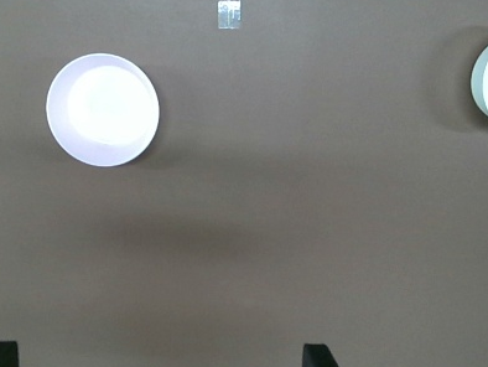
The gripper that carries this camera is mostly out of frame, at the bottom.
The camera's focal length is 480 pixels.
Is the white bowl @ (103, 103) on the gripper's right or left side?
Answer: left
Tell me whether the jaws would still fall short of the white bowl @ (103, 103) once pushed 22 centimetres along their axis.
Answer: yes
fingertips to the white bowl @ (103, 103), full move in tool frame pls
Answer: left 9.3 centimetres, up 10.4 centimetres, forward 39.6 centimetres
